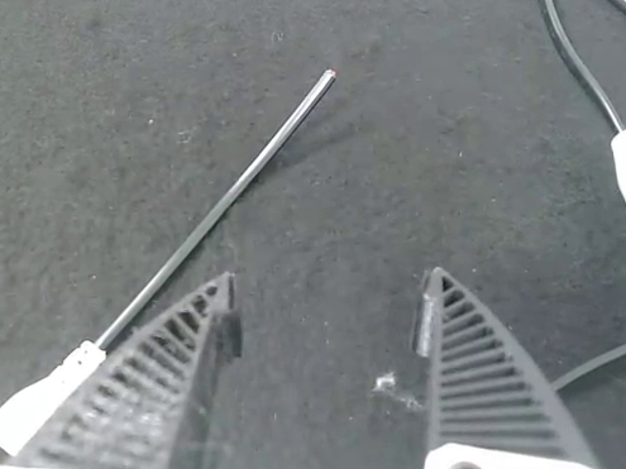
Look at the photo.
Does the camera see the spot at (15, 123) from a shorter distance than the spot at (90, 398)?
(a) No
(b) Yes
a
What depth does the camera see the spot at (587, 177) at?
(a) 19.9cm
(b) 41.8cm
a
Of the spot at (330, 403) and the spot at (70, 94), which lies nearer to the camera?
(a) the spot at (330, 403)
(b) the spot at (70, 94)
a
How far into the scene is the spot at (143, 388), counting from the camera?
(a) 9.3cm
(b) 5.9cm
(c) 3.7cm
(d) 2.4cm
a
How far is the spot at (330, 403) located from the spot at (587, 177)?
(a) 22.8cm
(b) 11.5cm
b
From the camera's point of view, is the spot at (130, 462) more than 5.5cm away?
(a) Yes
(b) No
a
